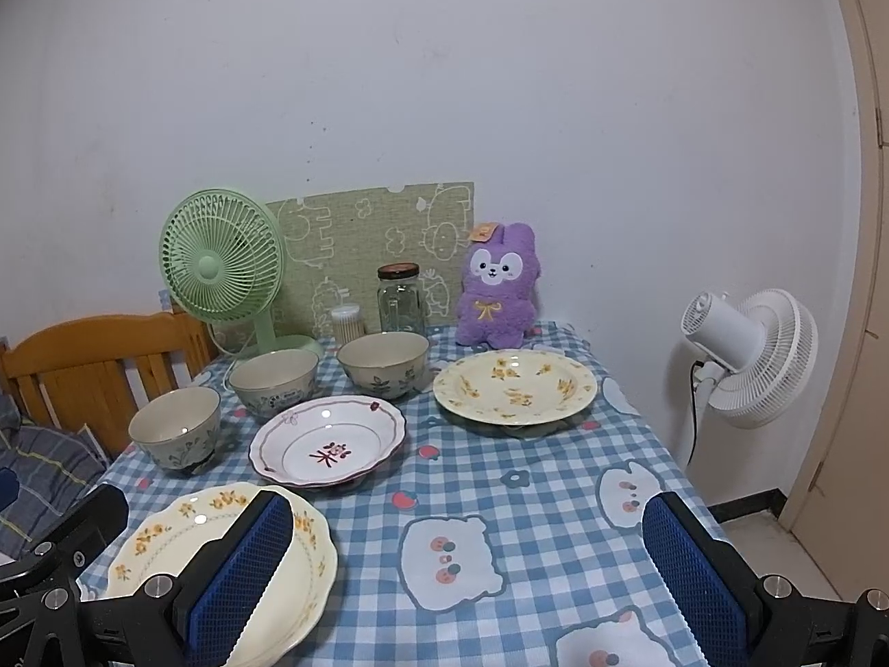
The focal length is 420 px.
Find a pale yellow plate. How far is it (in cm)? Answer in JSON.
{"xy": [510, 388], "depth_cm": 57.3}
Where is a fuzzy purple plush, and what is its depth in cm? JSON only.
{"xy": [495, 310], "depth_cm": 68.8}
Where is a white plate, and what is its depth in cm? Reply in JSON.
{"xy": [331, 441], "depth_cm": 47.2}
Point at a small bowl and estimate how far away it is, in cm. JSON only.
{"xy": [175, 413], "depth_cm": 44.4}
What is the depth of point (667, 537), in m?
0.09
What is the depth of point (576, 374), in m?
0.55
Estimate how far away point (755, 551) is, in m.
1.03
